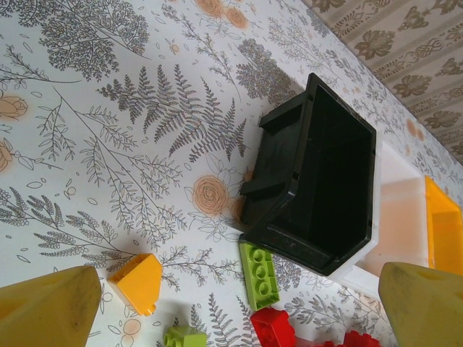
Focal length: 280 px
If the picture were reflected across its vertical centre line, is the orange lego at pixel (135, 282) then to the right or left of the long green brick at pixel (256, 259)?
Right
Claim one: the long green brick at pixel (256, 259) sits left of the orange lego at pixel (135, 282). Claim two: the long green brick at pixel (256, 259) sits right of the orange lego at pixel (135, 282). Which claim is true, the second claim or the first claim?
The second claim
